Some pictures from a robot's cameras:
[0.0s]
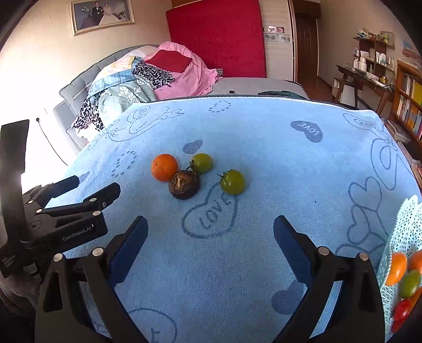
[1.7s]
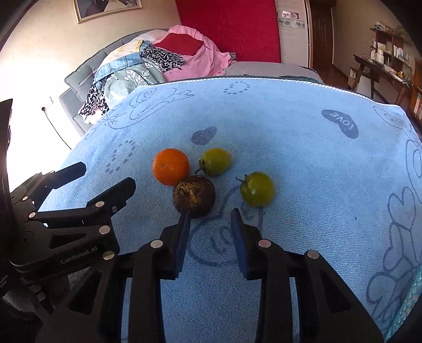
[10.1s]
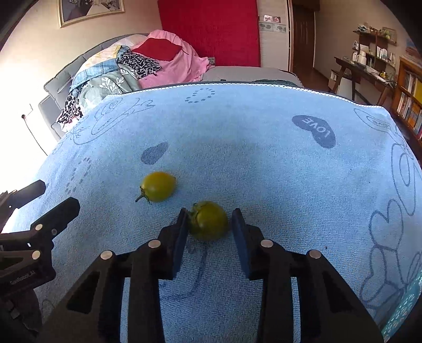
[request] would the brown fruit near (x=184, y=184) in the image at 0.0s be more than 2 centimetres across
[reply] yes
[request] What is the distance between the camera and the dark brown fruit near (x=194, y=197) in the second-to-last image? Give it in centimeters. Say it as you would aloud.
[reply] twelve centimetres
